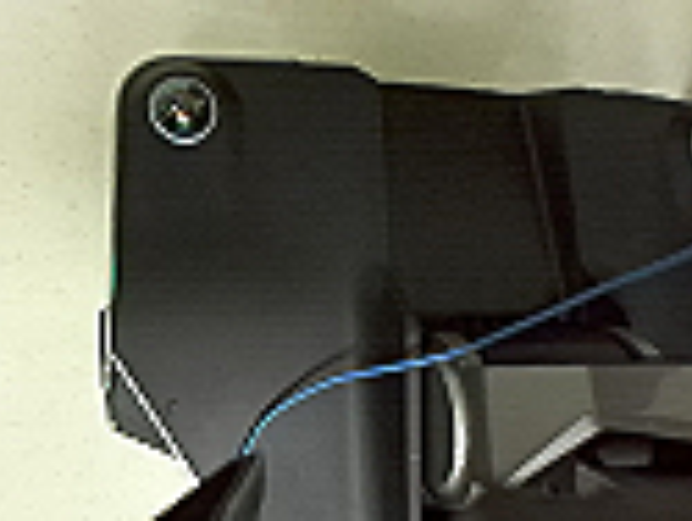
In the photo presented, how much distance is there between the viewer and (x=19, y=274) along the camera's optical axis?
0.641m

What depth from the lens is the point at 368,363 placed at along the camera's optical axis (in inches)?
15.90

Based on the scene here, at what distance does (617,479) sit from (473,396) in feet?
0.318

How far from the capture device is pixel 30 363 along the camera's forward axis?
0.638m

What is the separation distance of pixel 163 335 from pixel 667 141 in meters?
0.535

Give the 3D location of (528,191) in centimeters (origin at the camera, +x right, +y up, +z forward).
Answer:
(19.0, 7.2, 53.1)

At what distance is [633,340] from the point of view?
400 mm

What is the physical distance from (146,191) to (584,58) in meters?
0.803

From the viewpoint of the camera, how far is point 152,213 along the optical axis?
40.0 centimetres

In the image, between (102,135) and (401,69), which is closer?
(102,135)

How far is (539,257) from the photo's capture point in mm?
518

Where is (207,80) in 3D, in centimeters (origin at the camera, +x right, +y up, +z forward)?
(-11.5, 14.9, 41.3)

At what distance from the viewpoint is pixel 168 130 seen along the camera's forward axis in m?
0.401

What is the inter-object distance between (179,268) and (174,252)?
1.4 centimetres

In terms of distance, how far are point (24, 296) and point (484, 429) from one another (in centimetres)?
59.7

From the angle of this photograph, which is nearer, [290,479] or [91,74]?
[290,479]

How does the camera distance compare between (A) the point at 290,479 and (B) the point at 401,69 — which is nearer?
(A) the point at 290,479

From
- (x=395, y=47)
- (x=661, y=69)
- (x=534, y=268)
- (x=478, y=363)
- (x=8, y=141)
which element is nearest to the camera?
(x=478, y=363)

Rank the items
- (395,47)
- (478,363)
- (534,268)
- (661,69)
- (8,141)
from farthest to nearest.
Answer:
(661,69) → (395,47) → (8,141) → (534,268) → (478,363)

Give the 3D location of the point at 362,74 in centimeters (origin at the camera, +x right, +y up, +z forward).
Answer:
(1.5, 16.8, 45.7)

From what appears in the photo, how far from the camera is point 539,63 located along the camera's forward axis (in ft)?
2.797

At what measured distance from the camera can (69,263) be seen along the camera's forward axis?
654 mm

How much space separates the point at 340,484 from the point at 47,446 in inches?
18.24
